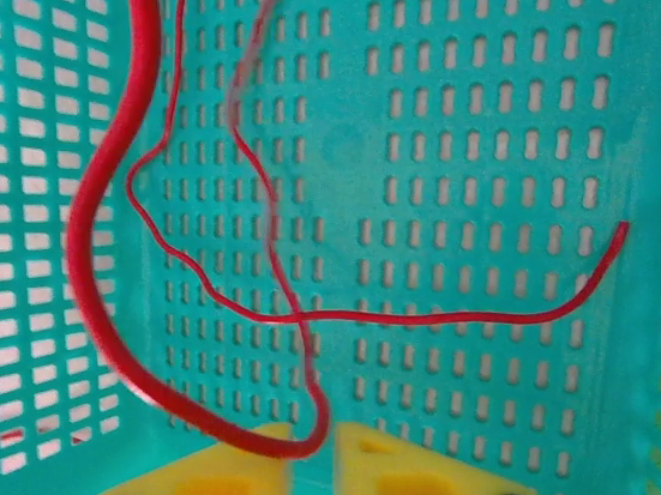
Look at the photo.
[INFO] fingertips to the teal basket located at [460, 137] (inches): 4.5
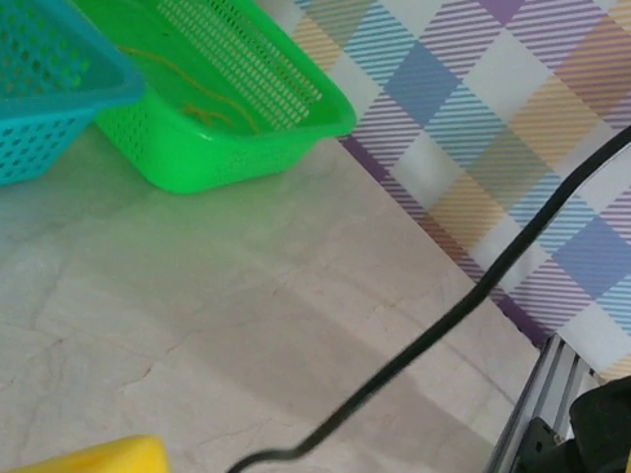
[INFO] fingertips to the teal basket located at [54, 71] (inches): 15.7
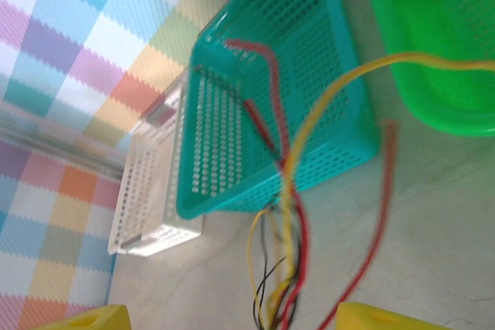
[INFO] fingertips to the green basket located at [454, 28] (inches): 14.4
